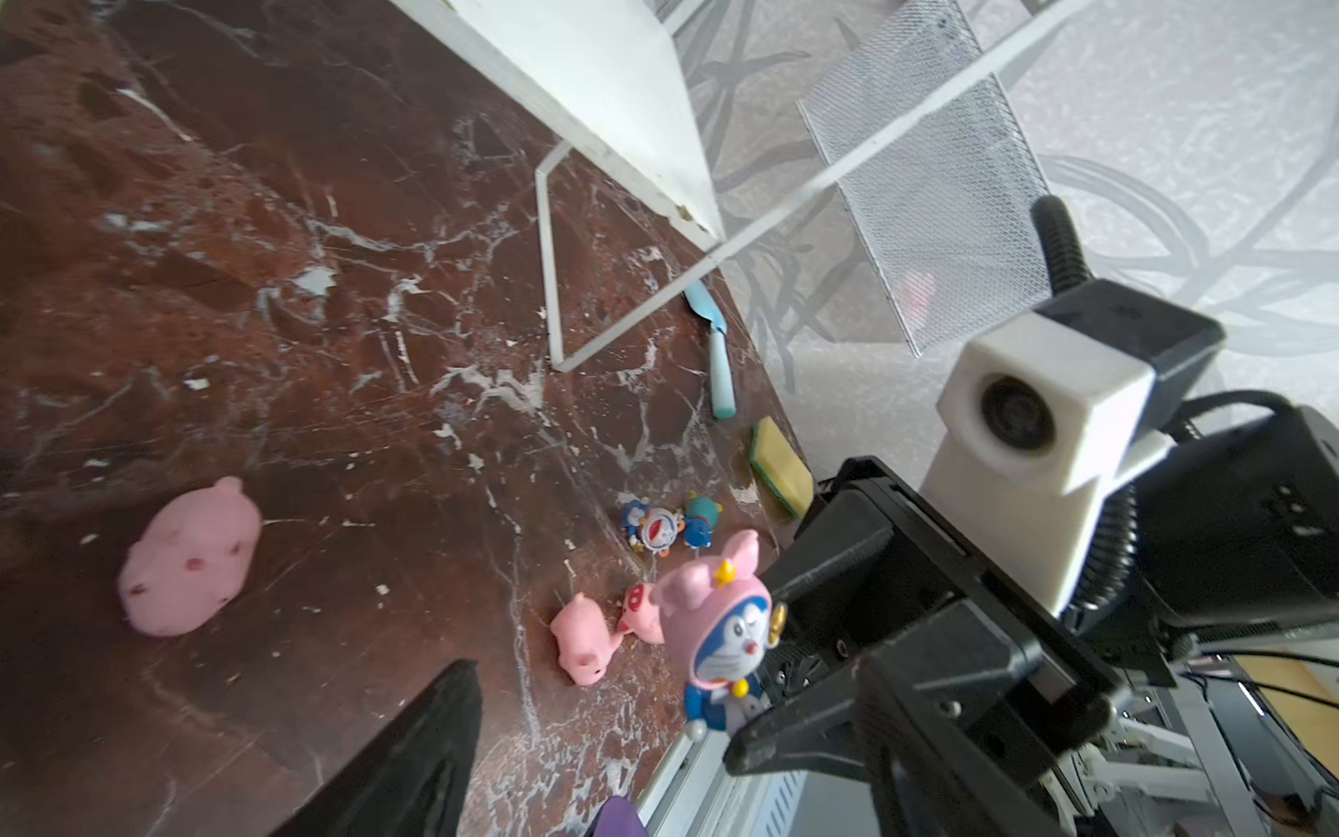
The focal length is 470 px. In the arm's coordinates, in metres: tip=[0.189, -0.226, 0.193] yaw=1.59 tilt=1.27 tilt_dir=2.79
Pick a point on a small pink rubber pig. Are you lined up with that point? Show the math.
Small pink rubber pig: at (183, 573)
Where the gripper would land if lowered vertically: (323, 742)
Gap right in the picture ≈ -0.068 m
Gap up in the picture ≈ 0.040 m
Picture right, in the arm's axes = (cos(yaw), sin(yaw)) = (cos(1.59), sin(1.59)) = (-0.019, 1.000)
Picture up, in the arm's axes = (-sin(yaw), cos(yaw)) = (-1.000, -0.019)
Move = gap right × picture right + gap up × picture up = -0.068 × (-0.019, 1.000) + 0.040 × (-1.000, -0.019) = (-0.039, -0.069) m
Target = tip + move = (0.189, -0.226) + (-0.039, -0.069) = (0.150, -0.295) m
Distance to move = √((-0.039)² + (-0.069)²) = 0.079 m
Lined up (within 0.02 m)? 0.079 ≥ 0.02, so no
